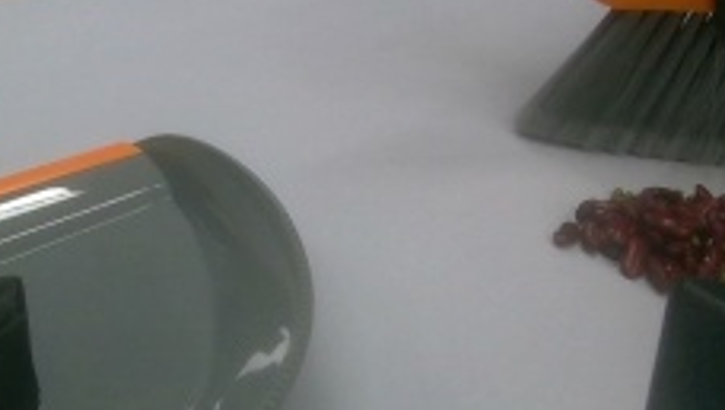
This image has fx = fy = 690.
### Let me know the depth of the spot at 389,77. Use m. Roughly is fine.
0.34 meters

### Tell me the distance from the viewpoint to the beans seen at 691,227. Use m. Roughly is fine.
0.27 meters

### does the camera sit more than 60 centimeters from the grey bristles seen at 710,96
no

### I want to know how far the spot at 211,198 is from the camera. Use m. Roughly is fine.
0.22 meters

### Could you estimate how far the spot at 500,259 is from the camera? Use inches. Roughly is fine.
10 inches

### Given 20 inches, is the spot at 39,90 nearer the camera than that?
yes

